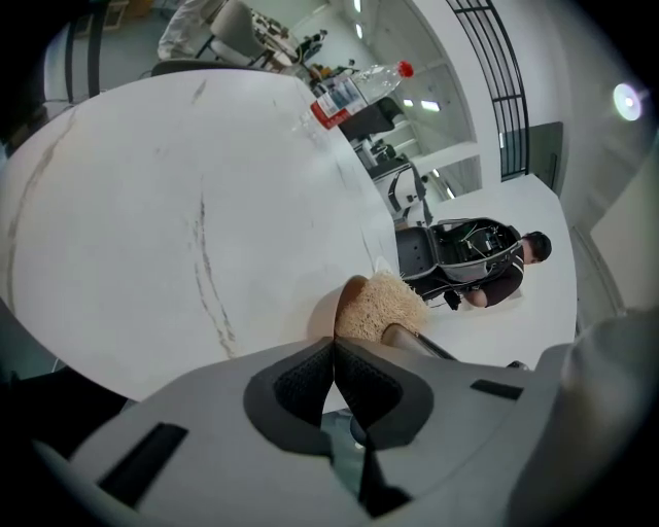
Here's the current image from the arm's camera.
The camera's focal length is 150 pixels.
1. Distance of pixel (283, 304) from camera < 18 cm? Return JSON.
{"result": true}
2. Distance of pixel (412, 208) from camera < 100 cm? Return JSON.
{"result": false}
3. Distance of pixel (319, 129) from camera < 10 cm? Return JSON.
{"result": false}
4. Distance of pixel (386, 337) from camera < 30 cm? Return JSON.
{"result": true}
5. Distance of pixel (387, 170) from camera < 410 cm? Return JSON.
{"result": true}
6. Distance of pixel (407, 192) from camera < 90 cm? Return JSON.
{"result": false}
